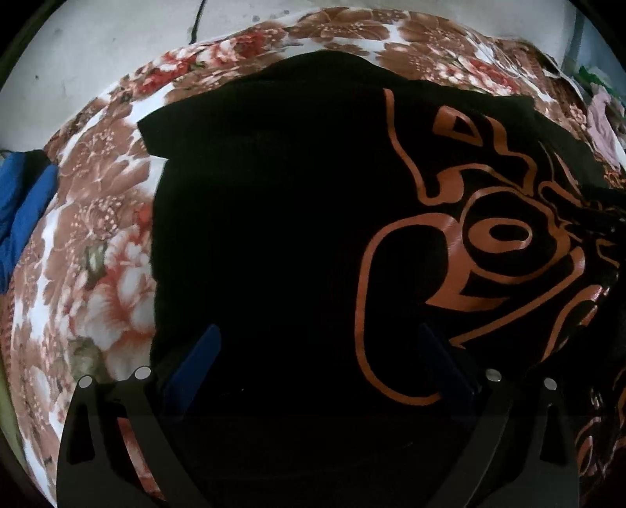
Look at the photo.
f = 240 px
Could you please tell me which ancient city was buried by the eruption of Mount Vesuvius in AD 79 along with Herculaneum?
The city was Pompeii.
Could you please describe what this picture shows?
A black shirt with a shiny copper-coloured design lies spread on a brown and white floral cloth, with two dark grippers reaching in from the bottom and other pieces of fabric at the sides.
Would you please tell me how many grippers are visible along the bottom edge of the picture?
There are two grippers visible along the bottom edge.
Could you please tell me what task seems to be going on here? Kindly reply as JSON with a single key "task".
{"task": "handling or folding a garment laid out on a surface"}
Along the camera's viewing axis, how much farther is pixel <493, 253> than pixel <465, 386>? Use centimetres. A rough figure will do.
5
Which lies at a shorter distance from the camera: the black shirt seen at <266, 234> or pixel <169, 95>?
black shirt seen at <266, 234>
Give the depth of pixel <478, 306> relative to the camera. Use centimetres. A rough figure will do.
10
